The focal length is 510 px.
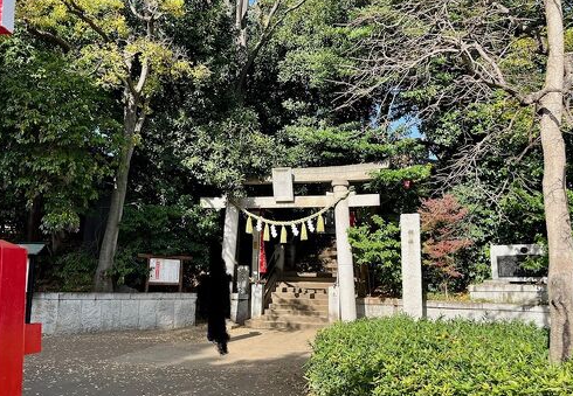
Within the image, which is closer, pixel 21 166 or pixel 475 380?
pixel 475 380

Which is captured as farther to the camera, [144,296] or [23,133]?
[144,296]

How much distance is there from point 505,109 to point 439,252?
15.4 feet

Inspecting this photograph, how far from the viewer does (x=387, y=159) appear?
1367 centimetres

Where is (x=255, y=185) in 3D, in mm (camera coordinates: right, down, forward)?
(-935, -384, 15031)

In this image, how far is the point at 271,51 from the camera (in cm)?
1575

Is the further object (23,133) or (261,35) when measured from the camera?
(261,35)

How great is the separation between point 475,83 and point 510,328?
3910 millimetres

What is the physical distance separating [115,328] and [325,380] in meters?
7.92

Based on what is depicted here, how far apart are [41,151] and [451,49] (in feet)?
29.1

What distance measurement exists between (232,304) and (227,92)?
6.21 metres

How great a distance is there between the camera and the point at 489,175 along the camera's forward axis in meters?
13.6

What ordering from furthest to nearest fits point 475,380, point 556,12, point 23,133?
point 23,133 > point 556,12 > point 475,380

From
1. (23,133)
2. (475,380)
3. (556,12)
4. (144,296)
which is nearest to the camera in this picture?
(475,380)

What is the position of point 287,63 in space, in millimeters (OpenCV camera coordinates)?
(5, -3966, 14914)

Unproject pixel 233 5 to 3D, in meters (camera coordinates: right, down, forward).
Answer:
(-1.73, -6.25, 16.26)

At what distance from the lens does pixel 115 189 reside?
42.6 ft

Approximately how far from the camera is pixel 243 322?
47.0 ft

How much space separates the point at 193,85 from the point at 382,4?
643cm

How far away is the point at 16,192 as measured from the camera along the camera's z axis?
40.0 feet

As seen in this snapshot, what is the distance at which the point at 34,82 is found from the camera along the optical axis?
36.0 feet

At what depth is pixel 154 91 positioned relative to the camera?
42.5 ft

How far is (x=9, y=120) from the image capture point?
10662mm
